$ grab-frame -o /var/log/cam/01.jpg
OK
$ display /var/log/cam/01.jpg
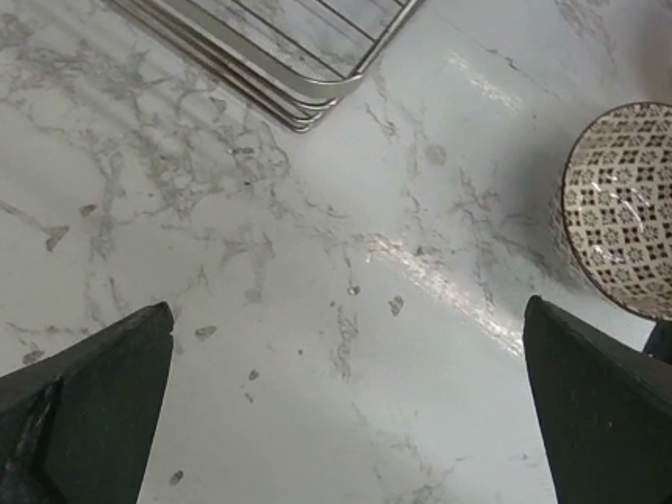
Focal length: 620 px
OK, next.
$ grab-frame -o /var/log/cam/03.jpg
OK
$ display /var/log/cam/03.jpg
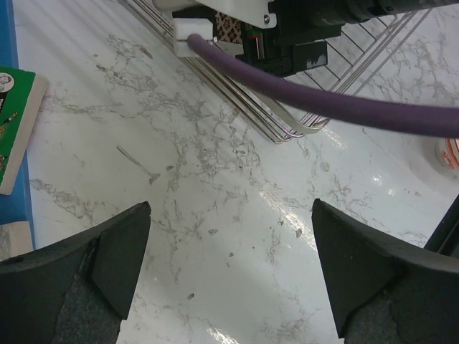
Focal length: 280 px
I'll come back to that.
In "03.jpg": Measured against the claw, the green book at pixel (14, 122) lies left.
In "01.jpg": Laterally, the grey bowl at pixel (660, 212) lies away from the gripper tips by 18.5 centimeters to the right.
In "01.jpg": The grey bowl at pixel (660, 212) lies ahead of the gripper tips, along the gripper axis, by 16.3 centimeters.
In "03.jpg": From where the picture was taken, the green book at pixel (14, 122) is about 28.2 centimeters away.
